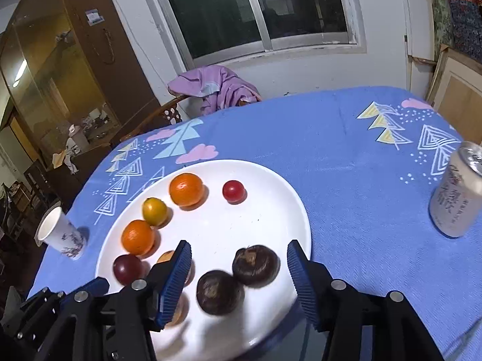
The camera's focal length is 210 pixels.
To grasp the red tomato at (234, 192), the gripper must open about 2.7 centimeters.
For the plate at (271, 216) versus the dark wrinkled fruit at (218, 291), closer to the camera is the dark wrinkled fruit.
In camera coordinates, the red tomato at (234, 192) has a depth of 25.0 centimeters.
